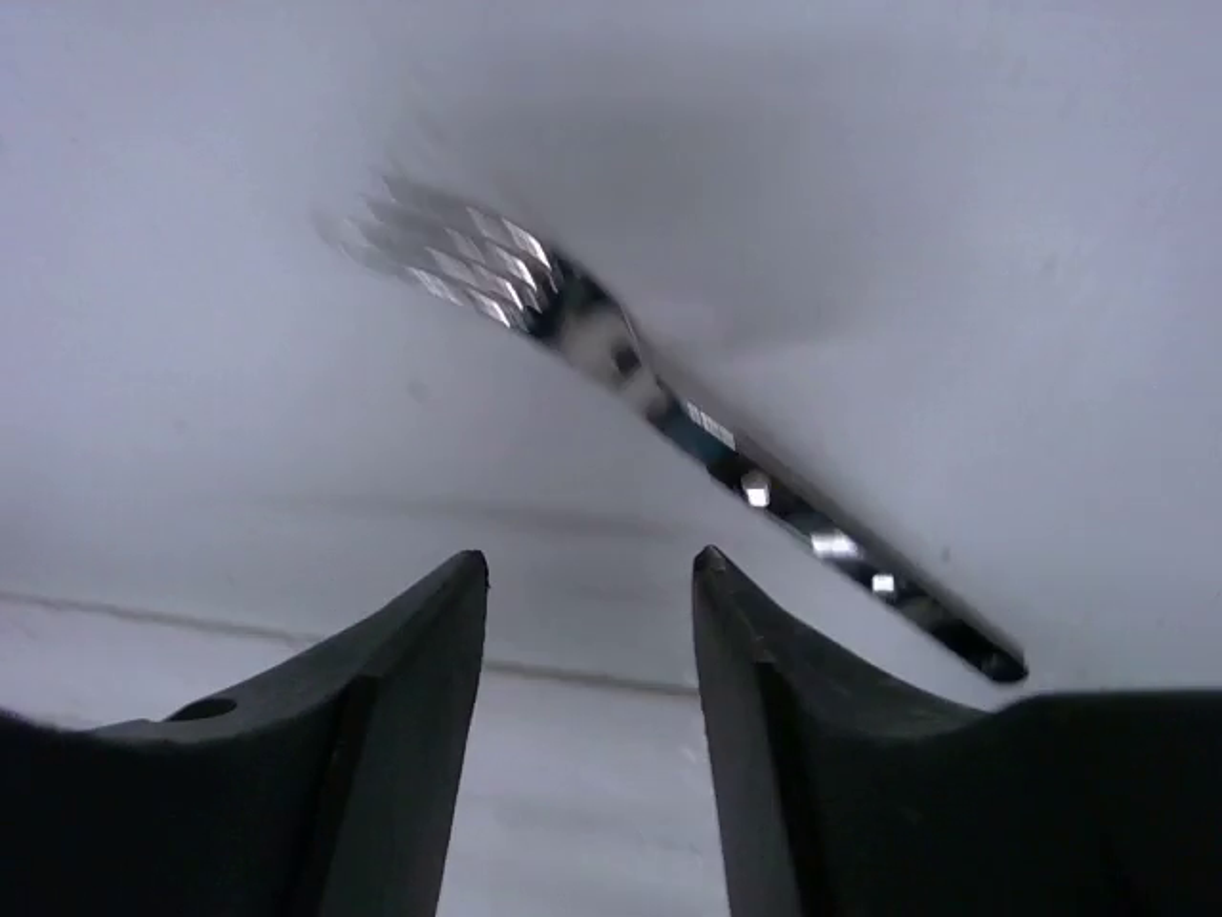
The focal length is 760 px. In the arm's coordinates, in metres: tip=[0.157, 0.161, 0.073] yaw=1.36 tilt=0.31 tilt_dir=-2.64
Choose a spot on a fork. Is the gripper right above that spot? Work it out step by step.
Fork: at (650, 402)
Spot straight below the gripper: (636, 414)
Error right in the image ≈ 0.004 m
Error up in the image ≈ 0.004 m
Image right, in the arm's axes = (cos(yaw), sin(yaw)) = (cos(1.36), sin(1.36)) = (0.209, 0.978)
Image up, in the arm's axes = (-sin(yaw), cos(yaw)) = (-0.978, 0.209)
Move = error right × image right + error up × image up = 0.004 × (0.209, 0.978) + 0.004 × (-0.978, 0.209) = (-0.003, 0.005) m
Target = tip + move = (0.157, 0.161) + (-0.003, 0.005) = (0.154, 0.166) m
Length of the move = √((-0.003)² + 0.005²) = 0.006 m
Lined up (within 0.02 m)? 0.006 < 0.02, so yes
